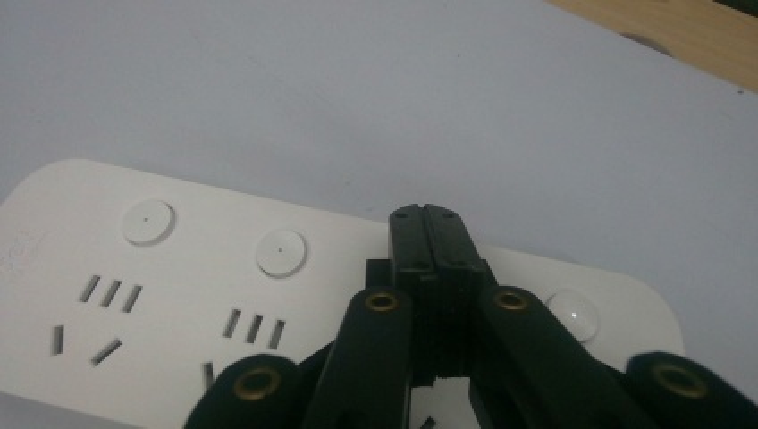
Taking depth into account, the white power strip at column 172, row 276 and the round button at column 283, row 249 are 3 centimeters apart.
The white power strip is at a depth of 11 centimeters.
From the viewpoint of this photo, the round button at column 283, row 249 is 11 centimeters away.
